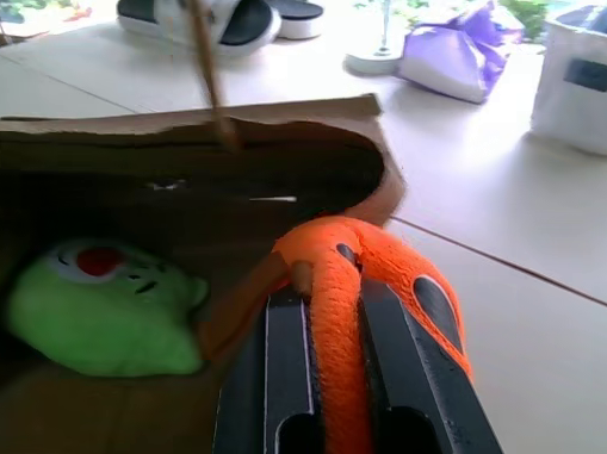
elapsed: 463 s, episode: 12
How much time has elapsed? 463 seconds
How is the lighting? The background is bright, while the inside of the box is dark and shadowy.
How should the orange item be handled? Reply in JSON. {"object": "orange plush item", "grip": "gentle but secure", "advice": "Keep the dangling parts clear of the box edge while moving it."}
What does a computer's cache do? It keeps frequently used data close at hand so it can be accessed faster.
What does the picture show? A dark gripper holds an orange plush item at a cardboard box with a green plush toy inside, with shoes and bags on the pale floor behind.
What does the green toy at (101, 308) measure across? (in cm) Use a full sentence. For the green toy at (101, 308), the width is 8.2 cm.
